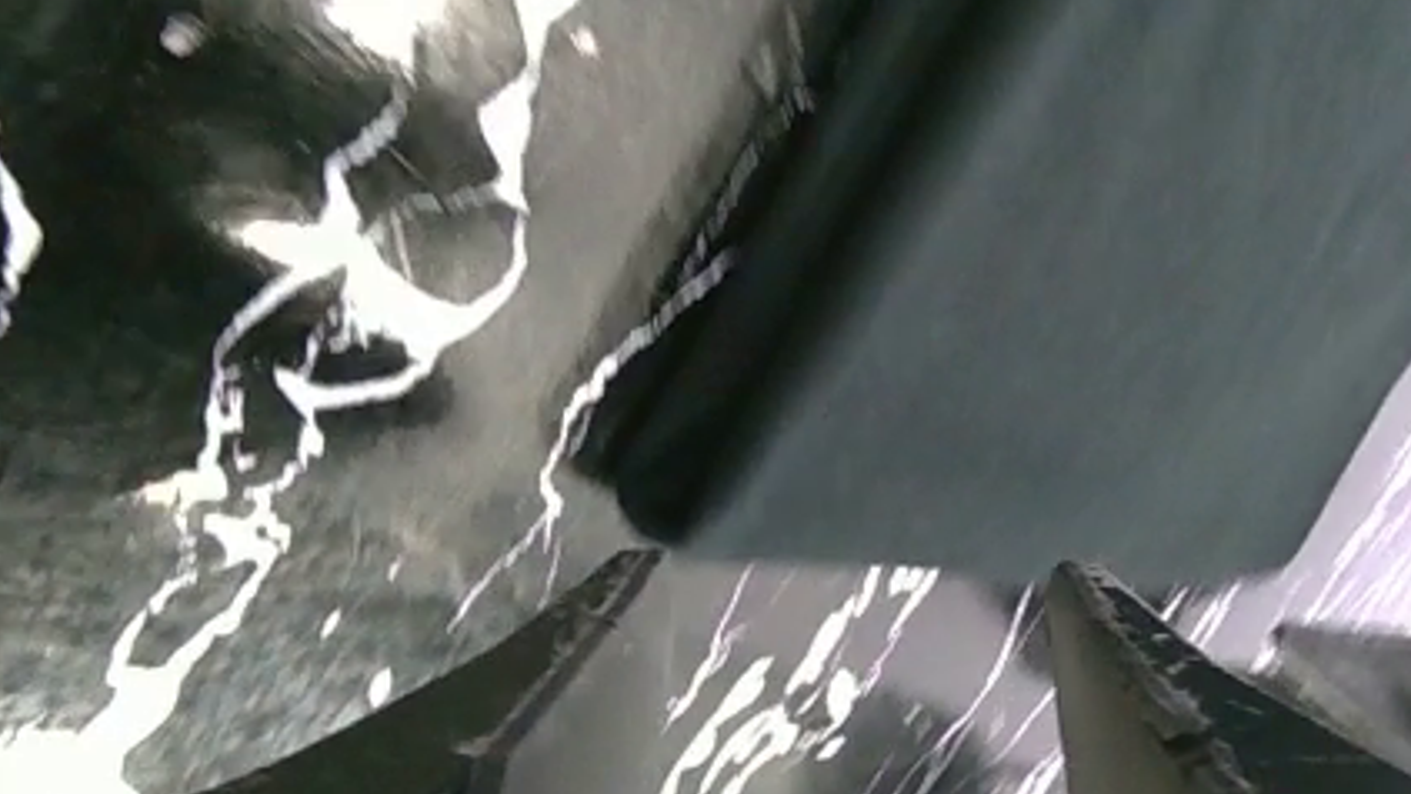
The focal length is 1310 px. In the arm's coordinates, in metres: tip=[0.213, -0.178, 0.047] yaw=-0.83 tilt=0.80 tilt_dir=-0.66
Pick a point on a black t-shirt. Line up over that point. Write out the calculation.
Black t-shirt: at (1205, 185)
Spot straight below the gripper: (641, 429)
Offset right in the image ~ 0.116 m
Offset up in the image ~ -0.008 m, ignoring height (the point only appears above the landing spot because of the viewpoint)
Image right, in the arm's axes = (cos(yaw), sin(yaw)) = (cos(-0.83), sin(-0.83)) = (0.675, -0.738)
Image up, in the arm's axes = (-sin(yaw), cos(yaw)) = (0.738, 0.675)
Move = offset right * image right + offset up * image up = 0.116 * (0.675, -0.738) + (-0.008) * (0.738, 0.675) = (0.072, -0.091) m
Goal = tip + move = (0.213, -0.178) + (0.072, -0.091) = (0.285, -0.269) m
Length of the move = sqrt(0.072**2 + (-0.091)**2) = 0.116 m
Lined up already (within 0.02 m)? 0.116 >= 0.02, so no
